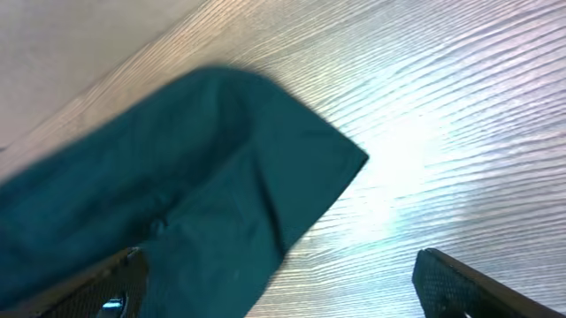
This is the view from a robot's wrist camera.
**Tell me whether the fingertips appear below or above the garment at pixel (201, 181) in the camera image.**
In the camera image, the fingertips are below the garment at pixel (201, 181).

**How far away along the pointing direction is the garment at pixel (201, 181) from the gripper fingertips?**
About 342 mm.

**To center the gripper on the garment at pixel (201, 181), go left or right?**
The answer is left.

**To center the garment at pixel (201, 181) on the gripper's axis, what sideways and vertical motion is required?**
Move the gripper 133 mm left and 161 mm down.

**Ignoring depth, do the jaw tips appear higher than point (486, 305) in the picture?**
Yes.

